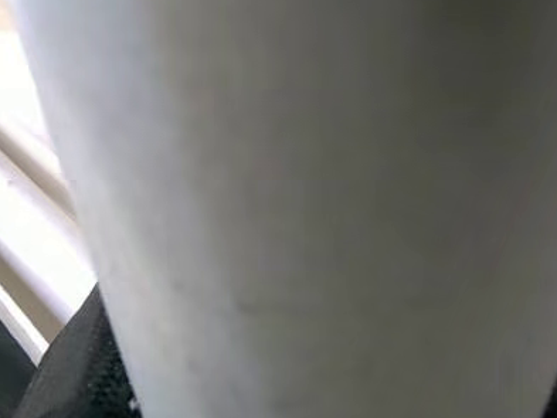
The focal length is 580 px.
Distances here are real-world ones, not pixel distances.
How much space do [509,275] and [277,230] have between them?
0.02 meters

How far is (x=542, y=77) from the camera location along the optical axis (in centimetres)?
4.8

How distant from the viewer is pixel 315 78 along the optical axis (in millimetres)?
45

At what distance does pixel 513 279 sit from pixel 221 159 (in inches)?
1.25

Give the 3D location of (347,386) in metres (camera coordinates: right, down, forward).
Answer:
(0.007, 0.018, 0.060)

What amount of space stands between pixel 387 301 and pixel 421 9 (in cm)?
2.6

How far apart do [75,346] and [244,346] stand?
0.076 ft

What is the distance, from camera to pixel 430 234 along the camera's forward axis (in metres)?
0.05

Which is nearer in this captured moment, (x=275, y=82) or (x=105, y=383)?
(x=275, y=82)

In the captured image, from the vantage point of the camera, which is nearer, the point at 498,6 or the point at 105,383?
the point at 498,6

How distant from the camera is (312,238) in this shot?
0.168ft

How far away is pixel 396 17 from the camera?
0.04 m

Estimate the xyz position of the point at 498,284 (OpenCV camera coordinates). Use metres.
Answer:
(0.021, 0.007, 0.058)

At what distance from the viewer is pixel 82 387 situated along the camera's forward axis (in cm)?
6.6

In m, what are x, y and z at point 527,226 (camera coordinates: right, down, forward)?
(0.024, 0.002, 0.055)

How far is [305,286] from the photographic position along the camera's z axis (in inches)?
2.11

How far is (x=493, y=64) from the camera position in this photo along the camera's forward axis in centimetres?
4.6

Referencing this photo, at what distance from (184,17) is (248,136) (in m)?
0.01

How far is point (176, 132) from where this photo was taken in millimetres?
48
